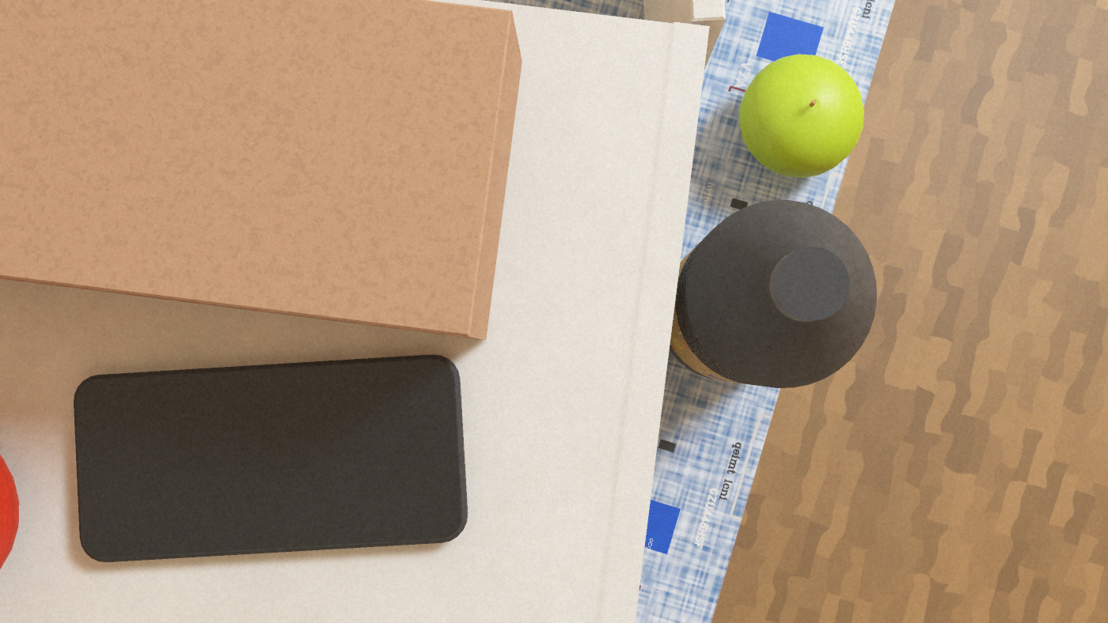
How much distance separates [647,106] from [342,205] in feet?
0.474

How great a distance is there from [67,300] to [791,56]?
45.7cm

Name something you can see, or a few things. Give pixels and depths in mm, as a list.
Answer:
- bottle [773,297]: 527 mm

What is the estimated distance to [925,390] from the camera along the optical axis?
1.577 m

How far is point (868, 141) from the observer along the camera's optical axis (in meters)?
1.590

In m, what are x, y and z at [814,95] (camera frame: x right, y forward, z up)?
(0.155, 0.761, 0.129)

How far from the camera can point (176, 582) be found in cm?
52.1

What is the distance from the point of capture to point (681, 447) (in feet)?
2.704

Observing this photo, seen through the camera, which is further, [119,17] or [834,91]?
[834,91]

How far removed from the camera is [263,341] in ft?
1.719

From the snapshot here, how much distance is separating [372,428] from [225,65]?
6.07 inches

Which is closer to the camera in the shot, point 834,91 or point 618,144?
point 618,144

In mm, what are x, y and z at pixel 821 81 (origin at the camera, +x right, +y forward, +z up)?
(160, 763, 138)

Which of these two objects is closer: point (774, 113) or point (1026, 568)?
point (774, 113)

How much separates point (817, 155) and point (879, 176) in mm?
857

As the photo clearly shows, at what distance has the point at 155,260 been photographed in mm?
447

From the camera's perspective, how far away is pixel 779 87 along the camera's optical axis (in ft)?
2.514

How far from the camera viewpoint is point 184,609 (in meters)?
0.520
